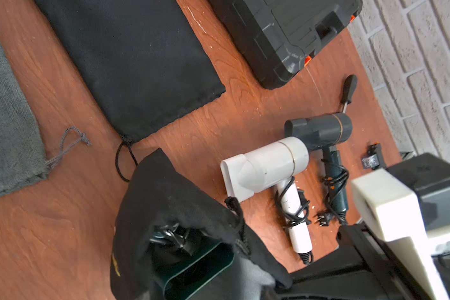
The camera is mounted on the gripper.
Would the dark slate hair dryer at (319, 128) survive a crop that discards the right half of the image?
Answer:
no
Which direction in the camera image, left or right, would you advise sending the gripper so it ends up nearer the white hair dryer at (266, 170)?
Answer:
right
